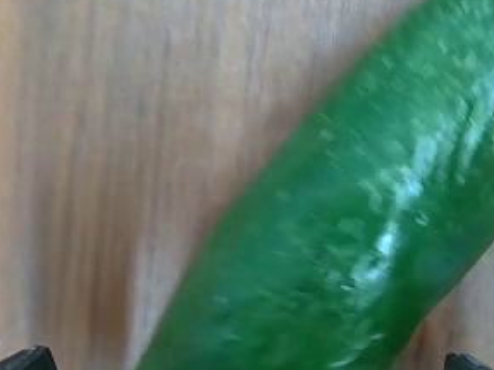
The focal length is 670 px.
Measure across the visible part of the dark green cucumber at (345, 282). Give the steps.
True span ≈ 4.4 cm
Endpoints: (237, 199), (411, 334)
Span in pixels = √((411 − 237)² + (334 − 199)²) = 220 px
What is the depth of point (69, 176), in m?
0.154
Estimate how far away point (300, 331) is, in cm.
12.5
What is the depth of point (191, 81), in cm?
14.8
